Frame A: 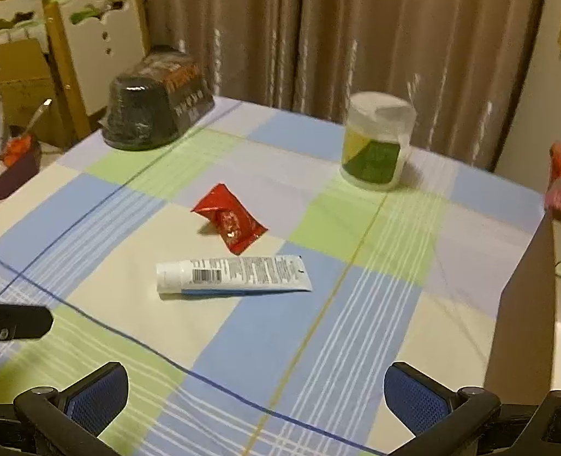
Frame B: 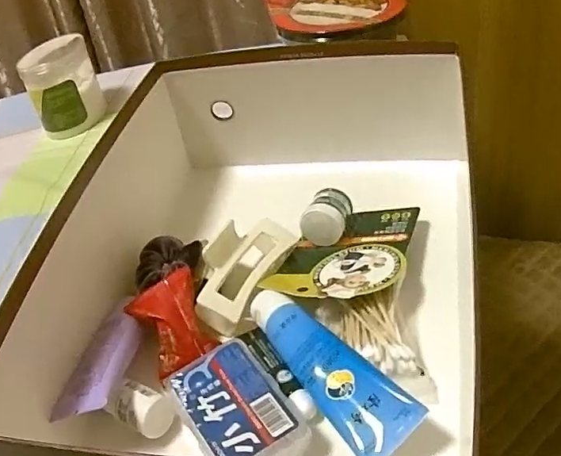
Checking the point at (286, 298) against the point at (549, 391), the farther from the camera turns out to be the point at (549, 391).
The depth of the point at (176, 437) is 34 cm.
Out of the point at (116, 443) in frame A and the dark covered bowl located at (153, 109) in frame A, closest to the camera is the point at (116, 443) in frame A.
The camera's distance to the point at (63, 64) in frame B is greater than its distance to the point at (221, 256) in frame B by 22 cm.
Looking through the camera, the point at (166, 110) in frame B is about 49 cm away.
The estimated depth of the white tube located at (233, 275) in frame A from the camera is 35 cm.
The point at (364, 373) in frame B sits 31 cm from the camera.
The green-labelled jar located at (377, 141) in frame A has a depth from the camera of 45 cm.
